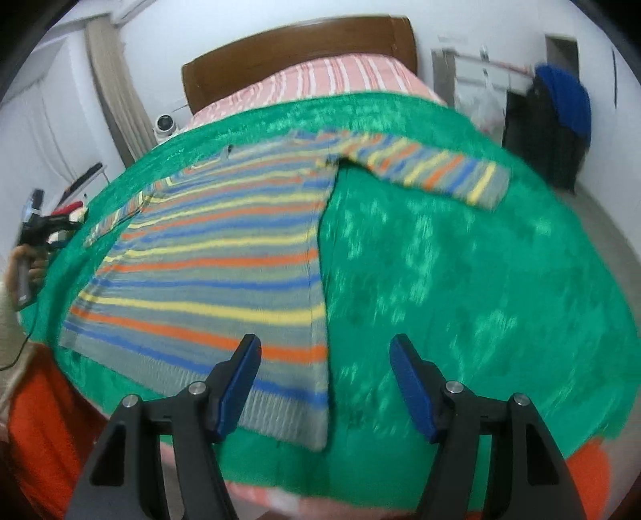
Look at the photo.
Who's closer to the camera, the point at <283, 99> or the point at <172, 203>? Answer in JSON. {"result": "point at <172, 203>"}
Who's closer to the camera, the point at <402, 458> or the point at <142, 292>? Answer in JSON. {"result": "point at <402, 458>"}
Who's closer to the camera, the point at <248, 260> or the point at <278, 71>? Answer in JSON. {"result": "point at <248, 260>"}
